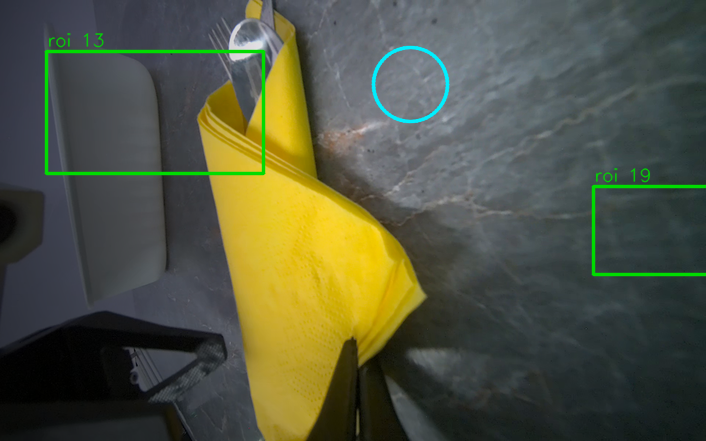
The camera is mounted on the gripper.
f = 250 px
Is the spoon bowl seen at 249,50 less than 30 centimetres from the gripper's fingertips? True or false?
True.
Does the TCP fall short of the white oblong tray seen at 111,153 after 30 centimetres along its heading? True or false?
False.
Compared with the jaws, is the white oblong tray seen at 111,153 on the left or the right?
left
